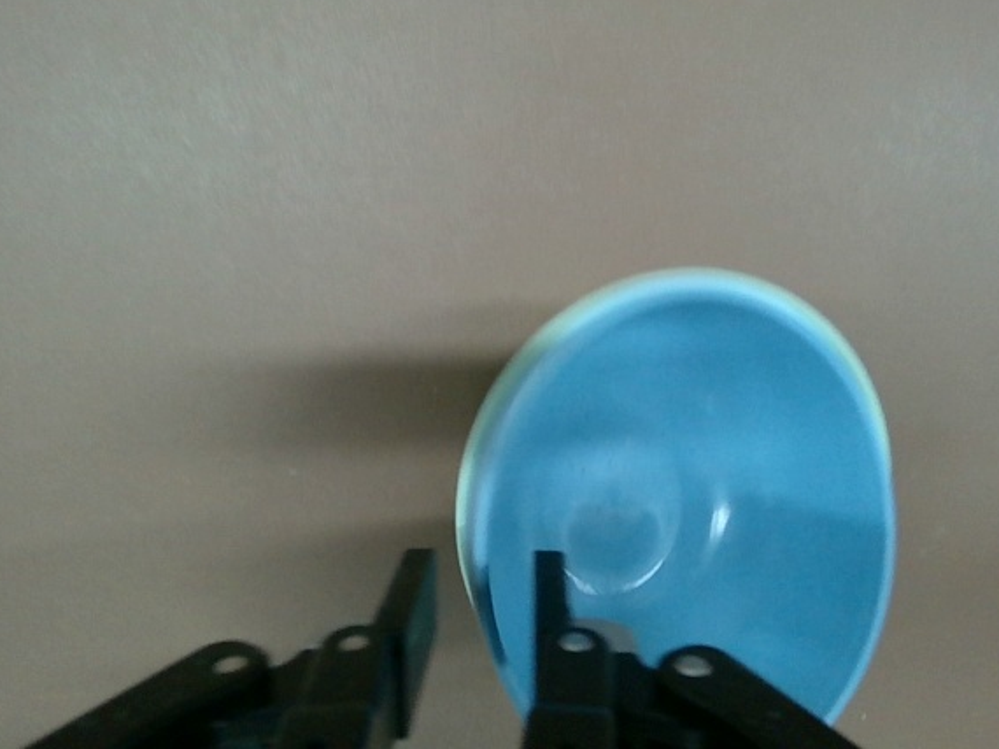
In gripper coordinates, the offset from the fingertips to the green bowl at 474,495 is 0.3 centimeters to the left, 2.0 centimeters up and 1.2 centimeters forward.
